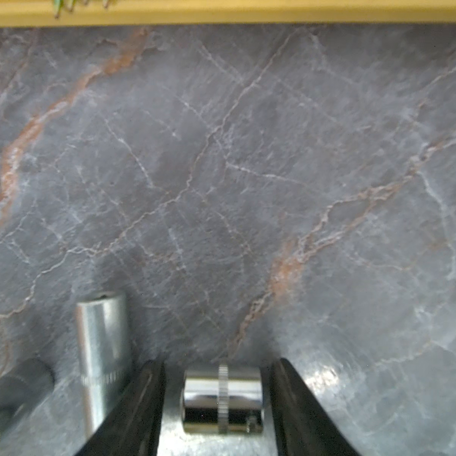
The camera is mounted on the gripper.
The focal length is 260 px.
Guess how far the short shiny socket is from the lens. In cm, please. Just the number.
Answer: 8.4
